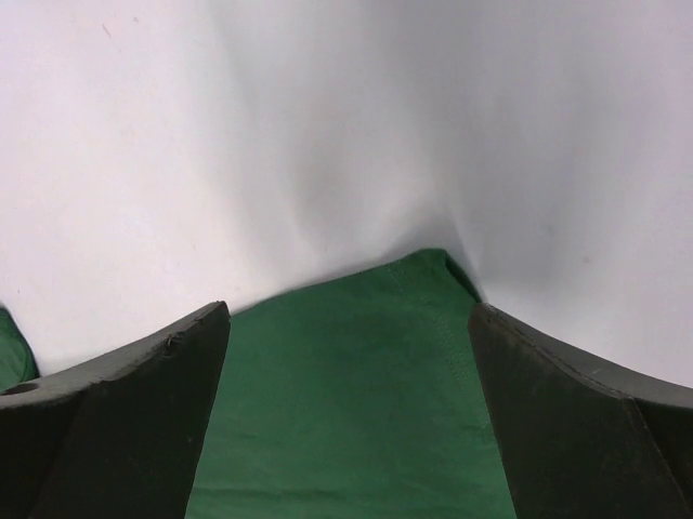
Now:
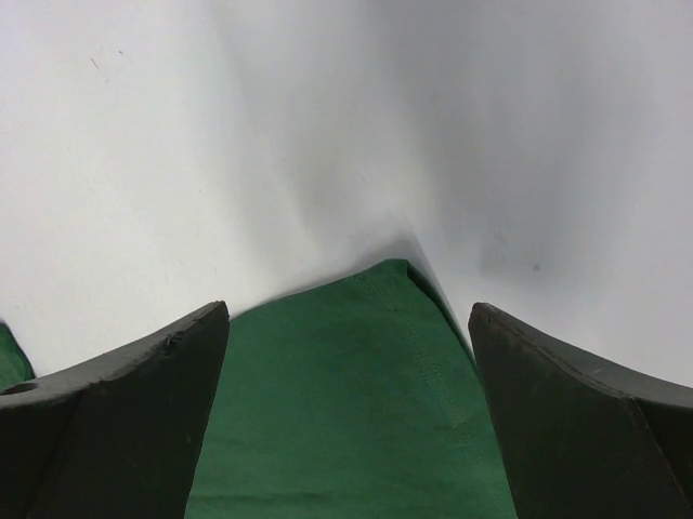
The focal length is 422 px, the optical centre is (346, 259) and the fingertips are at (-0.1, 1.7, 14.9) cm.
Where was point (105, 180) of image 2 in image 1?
[111, 161]
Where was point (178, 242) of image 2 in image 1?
[190, 226]
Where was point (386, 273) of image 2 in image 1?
[421, 263]
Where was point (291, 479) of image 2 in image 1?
[304, 476]
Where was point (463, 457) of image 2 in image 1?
[492, 459]
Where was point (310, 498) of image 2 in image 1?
[322, 496]
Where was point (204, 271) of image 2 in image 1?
[218, 258]
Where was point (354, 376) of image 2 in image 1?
[378, 372]
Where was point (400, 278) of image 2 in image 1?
[436, 269]
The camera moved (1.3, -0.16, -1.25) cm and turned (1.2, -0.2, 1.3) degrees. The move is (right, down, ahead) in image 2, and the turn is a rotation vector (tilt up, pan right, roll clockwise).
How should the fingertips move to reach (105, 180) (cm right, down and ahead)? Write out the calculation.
Match in image 1: (111, 161)
Lens distortion: small
Corrected for the turn = (111, 161) rotated by (-1.2, 0.2, -1.3) degrees = (112, 176)
Shift in x = 112 - 105 = 7 px, too small to triangulate
Estimated depth ≈ 23.4 cm
Right of the camera = (x - centre x) × depth / focal length = (105 - 346) × 23.4 / 422 = -13.4 cm
Down from the camera = (y - centre y) × depth / focal length = (180 - 259) × 23.4 / 422 = -4.4 cm
Offset = (right, down, depth) - fingertips = (-13.4, -4.4, 23.4) - (-0.1, 1.7, 14.9) = (-13.3, -6.1, 8.5) cm
Between the fingers? no
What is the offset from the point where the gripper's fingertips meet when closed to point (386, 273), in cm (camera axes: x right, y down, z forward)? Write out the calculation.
Match in image 1: (421, 263)
Lens distortion: small
Corrected for the turn = (421, 263) rotated by (-1.2, 0.2, -1.3) degrees = (423, 270)
Shift in x = 423 - 386 = 37 px
Pixels from centre = 423 - 346 = 77 px
Depth = (focal length × move right - pixels from centre × move ahead) / shift = (422 × 1.3 - 77 × (-1.25)) / 37 = (548.6 - (-96.25)) / 37 = 644.85 / 37 = 17.4 cm
Right of the camera = (x - centre x) × depth / focal length = (386 - 346) × 17.4 / 422 = 1.6 cm
Down from the camera = (y - centre y) × depth / focal length = (273 - 259) × 17.4 / 422 = 0.6 cm
Offset = (right, down, depth) - fingertips = (1.6, 0.6, 17.4) - (-0.1, 1.7, 14.9) = (1.7, -1.1, 2.5) cm
Between the fingers? no
